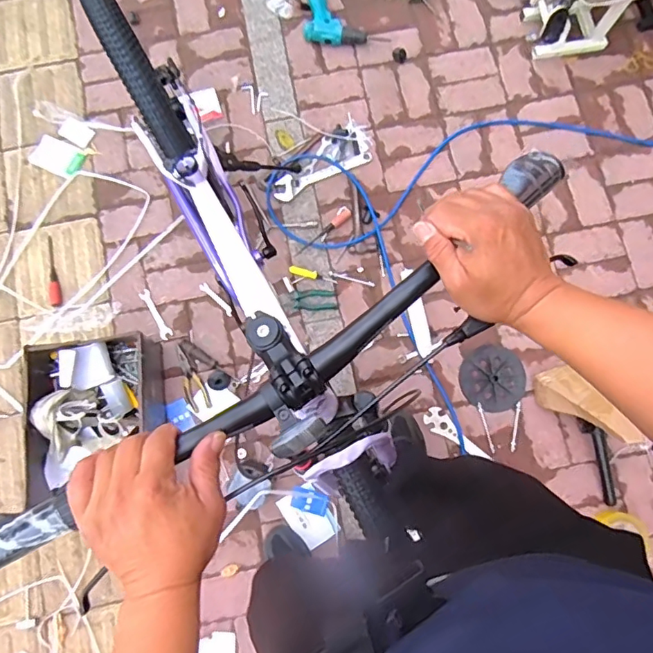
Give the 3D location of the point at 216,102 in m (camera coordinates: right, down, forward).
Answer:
(-0.319, -0.650, 1.492)

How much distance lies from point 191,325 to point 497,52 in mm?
1173

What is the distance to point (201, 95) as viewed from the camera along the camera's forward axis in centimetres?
149.4

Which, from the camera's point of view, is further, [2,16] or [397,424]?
[2,16]

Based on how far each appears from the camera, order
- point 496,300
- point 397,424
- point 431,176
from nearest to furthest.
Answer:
point 496,300 → point 397,424 → point 431,176

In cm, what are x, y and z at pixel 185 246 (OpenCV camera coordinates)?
(-38.4, -21.8, 140.2)

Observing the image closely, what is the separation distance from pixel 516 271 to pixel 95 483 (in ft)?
1.237

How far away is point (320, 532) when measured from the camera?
1274 mm

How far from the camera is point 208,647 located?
1.227 meters

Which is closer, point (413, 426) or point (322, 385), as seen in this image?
point (322, 385)

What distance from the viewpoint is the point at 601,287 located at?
1.384 meters

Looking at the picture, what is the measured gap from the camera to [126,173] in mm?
1453

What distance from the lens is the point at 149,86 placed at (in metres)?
0.923

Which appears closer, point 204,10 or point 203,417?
point 203,417

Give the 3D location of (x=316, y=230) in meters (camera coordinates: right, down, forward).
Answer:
(-0.027, -0.264, 1.419)

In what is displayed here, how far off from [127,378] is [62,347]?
0.165 m

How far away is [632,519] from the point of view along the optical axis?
125.8 centimetres

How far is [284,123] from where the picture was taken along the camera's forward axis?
1477mm

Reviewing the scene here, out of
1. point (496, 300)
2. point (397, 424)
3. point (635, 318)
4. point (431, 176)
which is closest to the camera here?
point (635, 318)

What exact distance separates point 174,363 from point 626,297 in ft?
3.903

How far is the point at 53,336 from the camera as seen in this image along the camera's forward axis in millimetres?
1364

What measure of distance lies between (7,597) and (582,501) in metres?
1.416

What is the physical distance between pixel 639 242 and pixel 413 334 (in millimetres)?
659
